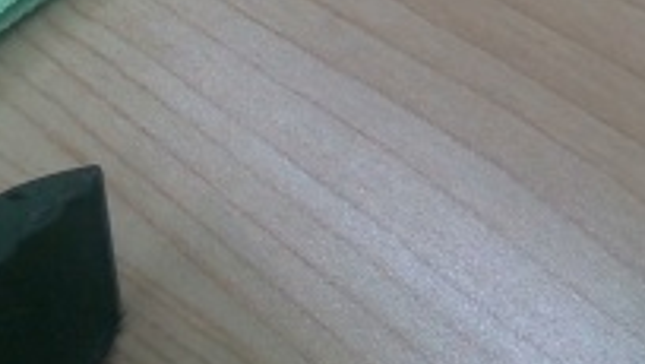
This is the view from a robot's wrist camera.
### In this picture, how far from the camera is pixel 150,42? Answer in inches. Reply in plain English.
Pixel 150,42 has a depth from the camera of 4.7 inches.

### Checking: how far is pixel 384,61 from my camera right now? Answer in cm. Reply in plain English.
Relative to the camera, pixel 384,61 sits at a depth of 11.4 centimetres.

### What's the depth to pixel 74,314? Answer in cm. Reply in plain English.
Measured from the camera, pixel 74,314 is 7.8 centimetres away.

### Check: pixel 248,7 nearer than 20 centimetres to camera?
yes

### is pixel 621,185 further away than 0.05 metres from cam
yes

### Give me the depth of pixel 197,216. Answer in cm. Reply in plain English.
The range from the camera to pixel 197,216 is 10.6 centimetres.

